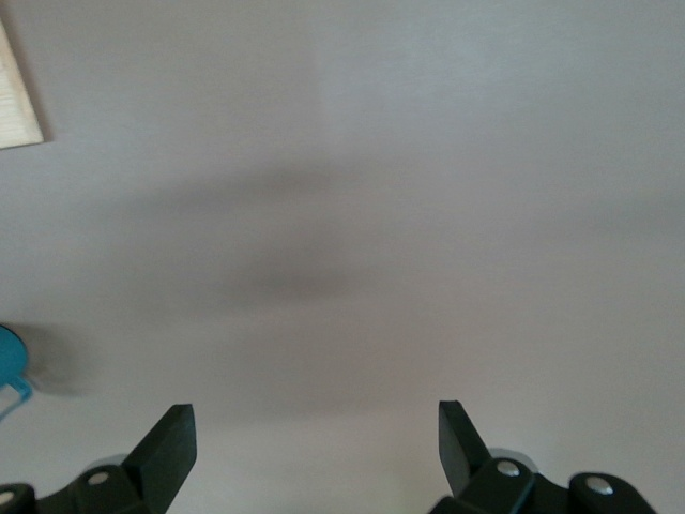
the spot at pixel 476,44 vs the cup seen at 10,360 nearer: spot at pixel 476,44
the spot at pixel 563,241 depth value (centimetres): 40.8
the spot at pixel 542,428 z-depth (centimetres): 47.8
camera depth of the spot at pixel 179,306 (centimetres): 45.2
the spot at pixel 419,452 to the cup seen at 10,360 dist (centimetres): 47.6
